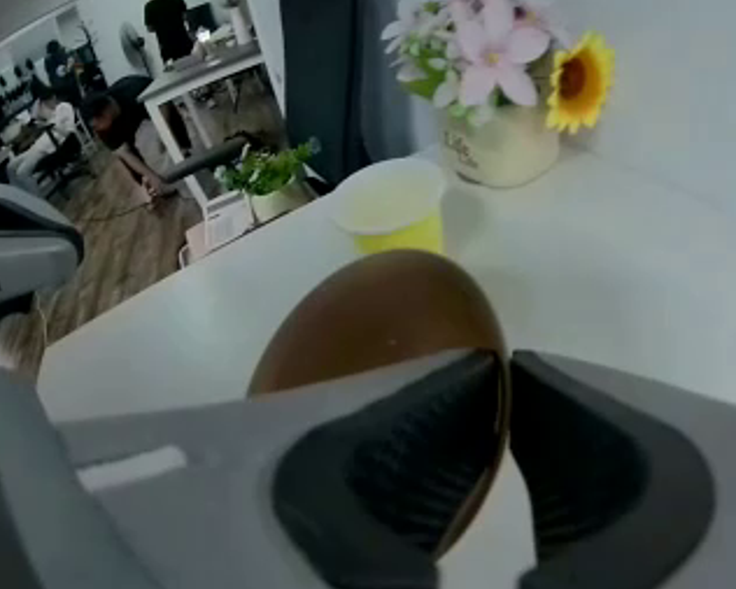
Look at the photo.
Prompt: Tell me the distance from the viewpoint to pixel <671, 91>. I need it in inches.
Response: ~6.5 in

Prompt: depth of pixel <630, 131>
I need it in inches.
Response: ~8.8 in

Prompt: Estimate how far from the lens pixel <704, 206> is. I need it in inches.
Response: ~7.5 in

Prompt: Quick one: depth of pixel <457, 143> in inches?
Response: ~11.7 in

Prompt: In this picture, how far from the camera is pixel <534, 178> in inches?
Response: ~11.3 in

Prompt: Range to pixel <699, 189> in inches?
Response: ~7.5 in

